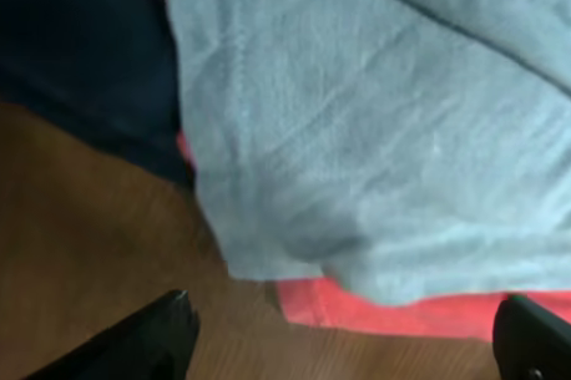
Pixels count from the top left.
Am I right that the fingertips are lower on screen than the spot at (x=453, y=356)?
No.
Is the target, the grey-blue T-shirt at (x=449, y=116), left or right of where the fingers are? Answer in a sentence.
To center on the grey-blue T-shirt at (x=449, y=116), the arm must translate right.
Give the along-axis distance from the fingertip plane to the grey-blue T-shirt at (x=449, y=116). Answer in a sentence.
Measured along the approach axis, the fingertips are short of the grey-blue T-shirt at (x=449, y=116) by 48 mm.
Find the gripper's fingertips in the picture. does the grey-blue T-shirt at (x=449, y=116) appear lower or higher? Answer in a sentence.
In the picture, the grey-blue T-shirt at (x=449, y=116) appears higher than the gripper's fingertips.
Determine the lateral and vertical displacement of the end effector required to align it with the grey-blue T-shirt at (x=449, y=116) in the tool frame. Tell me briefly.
You'd move 32 mm right and 33 mm up.
